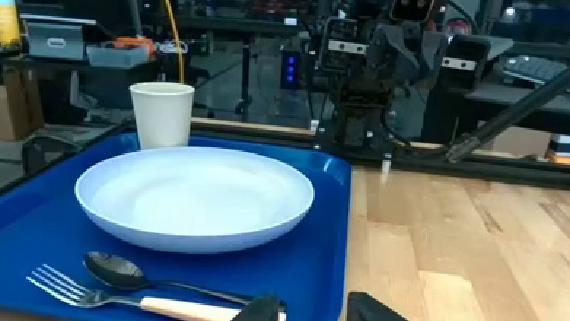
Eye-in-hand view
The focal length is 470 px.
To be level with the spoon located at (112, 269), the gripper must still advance 25.0 cm.
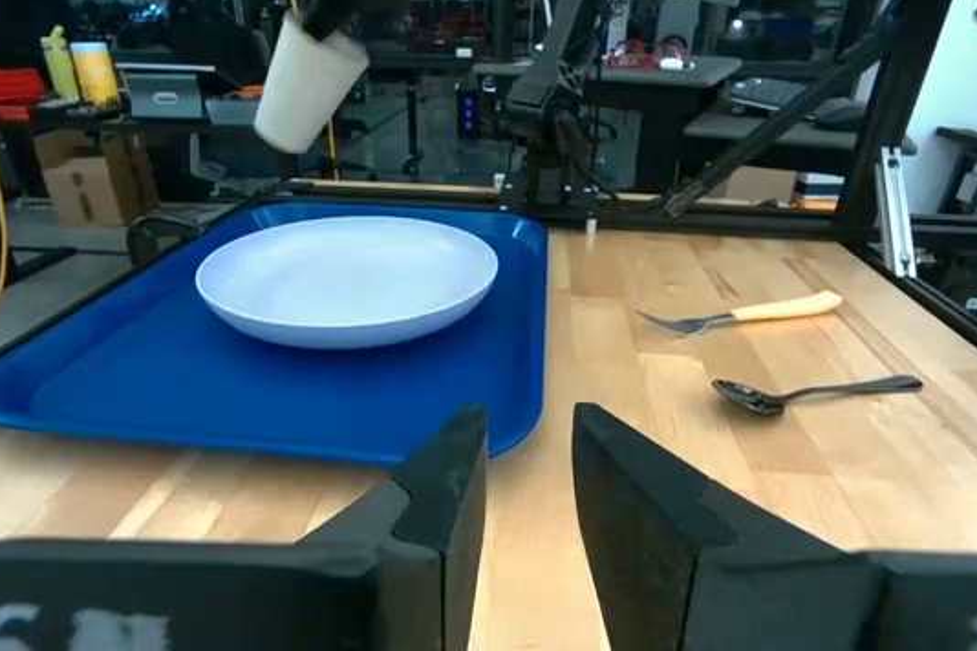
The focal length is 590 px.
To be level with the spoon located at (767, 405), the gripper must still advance 24.5 cm.
